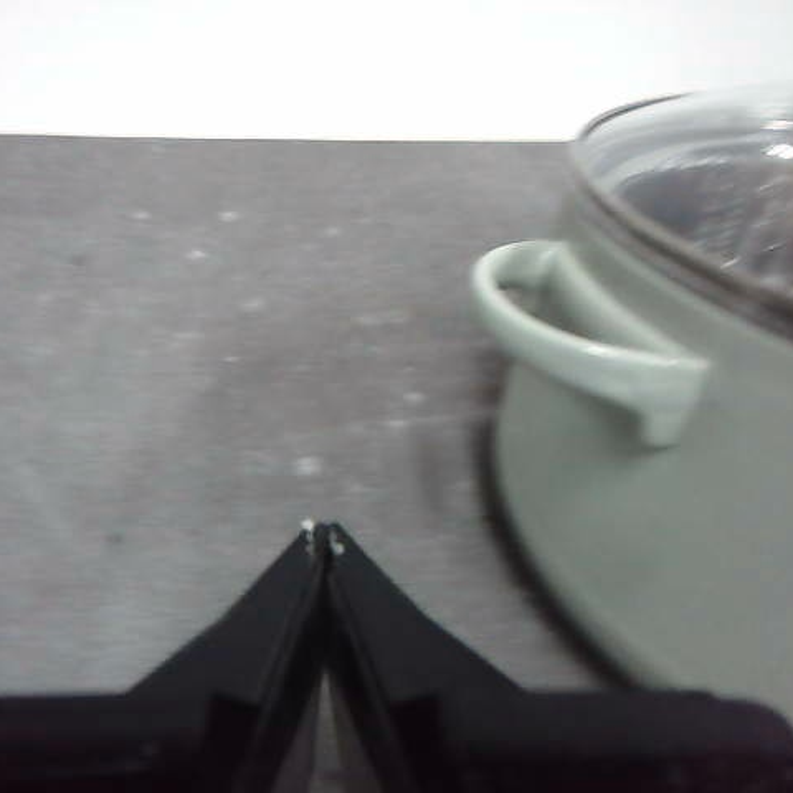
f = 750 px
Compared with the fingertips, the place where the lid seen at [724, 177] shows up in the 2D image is higher.
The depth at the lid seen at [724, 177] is 30.0 cm.
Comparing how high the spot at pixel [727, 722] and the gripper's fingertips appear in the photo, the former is lower.
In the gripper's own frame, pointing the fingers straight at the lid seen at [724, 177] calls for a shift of 16.0 cm to the right and 4.9 cm up.
